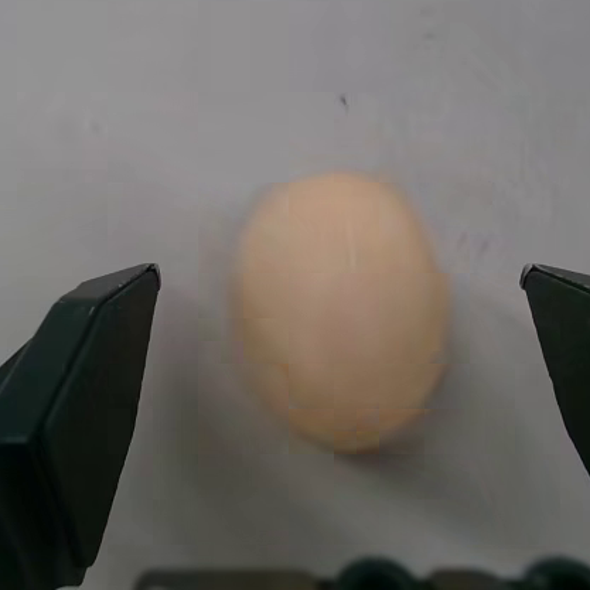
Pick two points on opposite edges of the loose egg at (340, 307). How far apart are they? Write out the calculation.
Actual size: about 4.9 cm
Edges: (307, 177), (376, 447)
Size in pixels = sqrt((376 - 307)^2 + (447 - 177)^2) = 279 px
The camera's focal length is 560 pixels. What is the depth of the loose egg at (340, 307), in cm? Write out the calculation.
Distance from the camera = focal length * actual size / size in pixels = 560 * 4.9 / 279 = 9.8 cm
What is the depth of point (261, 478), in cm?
9.9
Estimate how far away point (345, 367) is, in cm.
8.9
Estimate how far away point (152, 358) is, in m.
0.101
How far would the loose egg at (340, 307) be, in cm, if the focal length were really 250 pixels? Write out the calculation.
Distance from the camera = focal length * actual size / size in pixels = 250 * 4.9 / 279 = 4.4 cm
